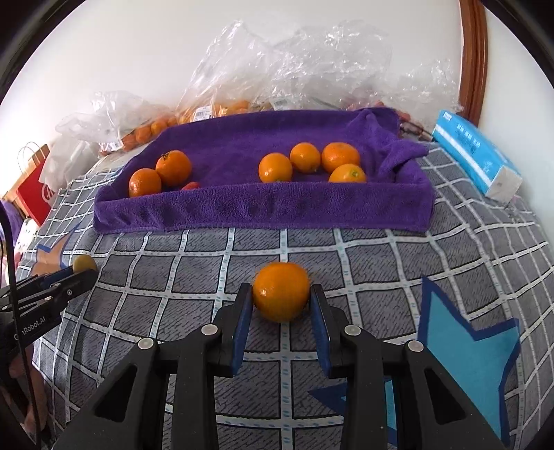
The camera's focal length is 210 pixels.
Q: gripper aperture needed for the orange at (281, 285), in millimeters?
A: Approximately 29 millimeters
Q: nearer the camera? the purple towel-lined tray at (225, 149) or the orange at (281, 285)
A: The orange
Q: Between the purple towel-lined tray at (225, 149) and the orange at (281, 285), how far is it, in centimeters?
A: Approximately 23.6 centimeters
